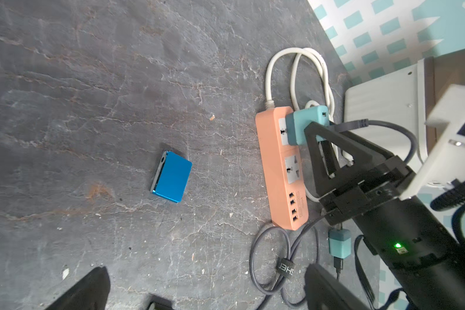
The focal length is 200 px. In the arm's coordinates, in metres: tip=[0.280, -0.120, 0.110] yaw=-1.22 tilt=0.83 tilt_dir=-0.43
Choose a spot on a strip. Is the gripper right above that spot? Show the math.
Strip: at (280, 180)
Going straight down, the gripper lands at: (137, 238)
Gap right in the image ≈ 0.177 m
Gap up in the image ≈ 0.048 m
Image right, in the arm's axes = (cos(yaw), sin(yaw)) = (cos(-1.22), sin(-1.22)) = (0.344, -0.939)
Image up, in the arm's axes = (-sin(yaw), cos(yaw)) = (0.939, 0.344)
Move = gap right × image right + gap up × image up = 0.177 × (0.344, -0.939) + 0.048 × (0.939, 0.344) = (0.106, -0.150) m
Goal = tip + move = (0.280, -0.120) + (0.106, -0.150) = (0.386, -0.270) m
Distance to move = √(0.106² + (-0.150)²) = 0.184 m
Lined up (within 0.02 m)? 0.184 ≥ 0.02, so no
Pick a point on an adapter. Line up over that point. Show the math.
Adapter: at (306, 124)
Going straight down, the gripper lands at: (137, 238)
Gap right in the image ≈ 0.187 m
Gap up in the image ≈ 0.114 m
Image right, in the arm's axes = (cos(yaw), sin(yaw)) = (cos(-1.22), sin(-1.22)) = (0.344, -0.939)
Image up, in the arm's axes = (-sin(yaw), cos(yaw)) = (0.939, 0.344)
Move = gap right × image right + gap up × image up = 0.187 × (0.344, -0.939) + 0.114 × (0.939, 0.344) = (0.171, -0.136) m
Goal = tip + move = (0.280, -0.120) + (0.171, -0.136) = (0.451, -0.256) m
Distance to move = √(0.171² + (-0.136)²) = 0.218 m
Lined up already (within 0.02 m)? 0.218 ≥ 0.02, so no
